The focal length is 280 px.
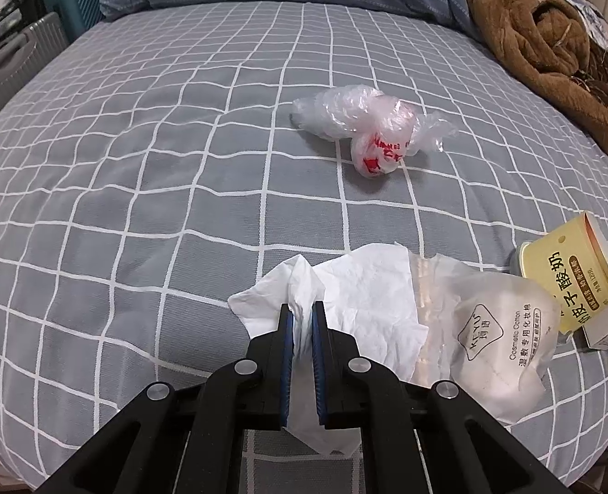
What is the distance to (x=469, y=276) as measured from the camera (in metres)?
0.145

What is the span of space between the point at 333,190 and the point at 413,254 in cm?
6.5

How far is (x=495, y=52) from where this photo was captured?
1.365 ft

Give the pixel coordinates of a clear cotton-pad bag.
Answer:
(494, 349)

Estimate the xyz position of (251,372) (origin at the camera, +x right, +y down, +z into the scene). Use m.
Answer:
(-0.014, 0.035, 0.072)

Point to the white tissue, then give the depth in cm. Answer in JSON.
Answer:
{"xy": [366, 293], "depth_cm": 13.8}

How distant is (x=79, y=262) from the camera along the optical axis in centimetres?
14.1

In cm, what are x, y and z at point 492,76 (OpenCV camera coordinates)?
(35.7, -32.2, 36.9)

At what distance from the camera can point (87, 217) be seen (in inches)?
6.15

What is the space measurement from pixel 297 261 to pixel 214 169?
0.299 feet

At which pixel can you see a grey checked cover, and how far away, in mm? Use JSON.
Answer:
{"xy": [129, 202], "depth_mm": 166}

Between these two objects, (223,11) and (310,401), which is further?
(223,11)

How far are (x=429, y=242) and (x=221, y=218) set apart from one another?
0.426 ft

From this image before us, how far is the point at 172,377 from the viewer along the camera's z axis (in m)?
0.113

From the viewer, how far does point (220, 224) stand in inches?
6.29

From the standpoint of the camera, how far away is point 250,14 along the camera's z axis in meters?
0.404

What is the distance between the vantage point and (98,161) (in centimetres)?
18.2

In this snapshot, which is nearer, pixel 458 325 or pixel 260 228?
pixel 458 325

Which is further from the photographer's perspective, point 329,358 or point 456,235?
point 456,235

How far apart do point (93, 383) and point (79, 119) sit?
0.902 feet
